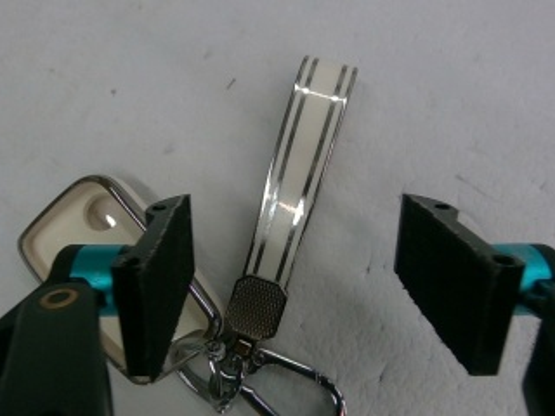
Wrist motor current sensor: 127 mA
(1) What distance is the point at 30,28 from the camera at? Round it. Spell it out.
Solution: Fourteen centimetres.
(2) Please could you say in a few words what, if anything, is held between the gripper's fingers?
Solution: Nothing is being held.
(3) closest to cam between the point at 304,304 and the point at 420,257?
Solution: The point at 420,257.
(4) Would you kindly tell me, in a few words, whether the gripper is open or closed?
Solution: The gripper is open.
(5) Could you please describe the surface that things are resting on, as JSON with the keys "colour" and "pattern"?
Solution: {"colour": "light grey", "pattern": "mostly plain with small dark marks"}
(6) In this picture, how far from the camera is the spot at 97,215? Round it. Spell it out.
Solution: Twelve centimetres.
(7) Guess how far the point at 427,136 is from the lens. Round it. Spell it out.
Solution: Thirteen centimetres.
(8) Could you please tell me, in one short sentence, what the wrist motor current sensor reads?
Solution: The wrist motor current sensor reads 127 mA.
